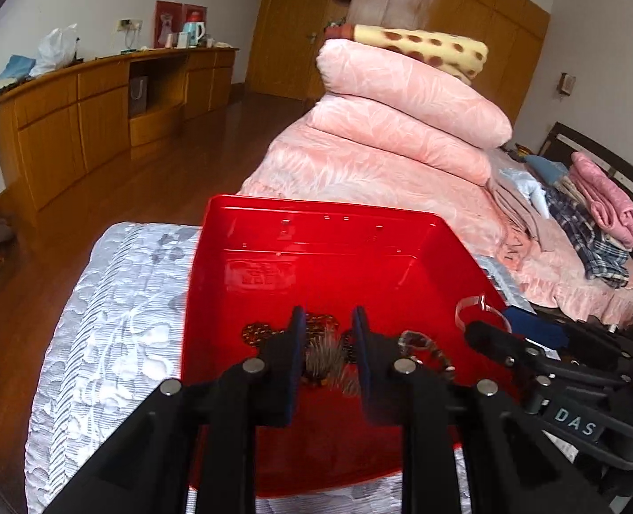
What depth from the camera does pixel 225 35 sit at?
227.6 centimetres

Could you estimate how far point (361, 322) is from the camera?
0.107m

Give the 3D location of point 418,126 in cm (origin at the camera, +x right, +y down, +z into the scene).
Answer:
(30.5, -39.4, 71.8)

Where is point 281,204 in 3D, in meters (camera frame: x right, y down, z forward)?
(-0.033, -0.049, 0.250)

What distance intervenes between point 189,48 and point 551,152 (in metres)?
3.144

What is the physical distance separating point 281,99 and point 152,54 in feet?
7.553

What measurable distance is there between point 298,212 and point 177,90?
2058 millimetres

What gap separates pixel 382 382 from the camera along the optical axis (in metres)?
0.073

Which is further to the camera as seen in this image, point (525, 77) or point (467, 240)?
point (525, 77)

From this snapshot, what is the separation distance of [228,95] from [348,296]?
9.025 ft

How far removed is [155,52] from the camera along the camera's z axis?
3.559ft

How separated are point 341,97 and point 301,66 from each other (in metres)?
3.053

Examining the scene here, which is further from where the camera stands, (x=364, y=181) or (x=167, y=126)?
(x=167, y=126)

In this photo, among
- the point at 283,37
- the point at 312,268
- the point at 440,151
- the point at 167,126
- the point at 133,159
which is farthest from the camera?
the point at 283,37

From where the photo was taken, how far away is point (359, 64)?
626 mm

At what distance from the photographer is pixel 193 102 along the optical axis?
1.778 meters

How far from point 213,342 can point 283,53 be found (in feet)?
12.907

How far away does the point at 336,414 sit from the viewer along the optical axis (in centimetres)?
17.4

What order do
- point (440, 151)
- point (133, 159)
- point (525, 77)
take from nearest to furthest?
point (440, 151) → point (133, 159) → point (525, 77)

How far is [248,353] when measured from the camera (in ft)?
0.642

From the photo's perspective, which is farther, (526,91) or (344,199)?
(526,91)

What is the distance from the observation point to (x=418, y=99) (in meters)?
0.650

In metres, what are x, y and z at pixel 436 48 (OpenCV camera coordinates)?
(0.354, -0.630, 0.592)
